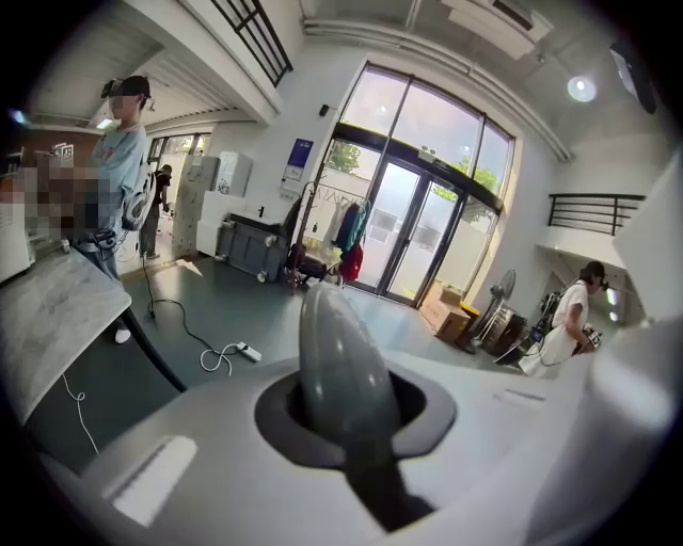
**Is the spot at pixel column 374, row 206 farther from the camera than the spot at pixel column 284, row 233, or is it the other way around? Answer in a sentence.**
The spot at pixel column 374, row 206 is more distant.

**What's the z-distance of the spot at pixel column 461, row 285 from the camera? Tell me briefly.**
Looks like 2.8 m.

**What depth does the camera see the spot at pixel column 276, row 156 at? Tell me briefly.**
Somewhere near 2.1 m.

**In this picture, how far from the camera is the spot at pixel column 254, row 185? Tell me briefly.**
Depth: 2.2 m.

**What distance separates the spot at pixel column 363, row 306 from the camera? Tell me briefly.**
Somewhere near 2.4 m.

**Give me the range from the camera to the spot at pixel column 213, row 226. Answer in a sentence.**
That's 1.9 m.

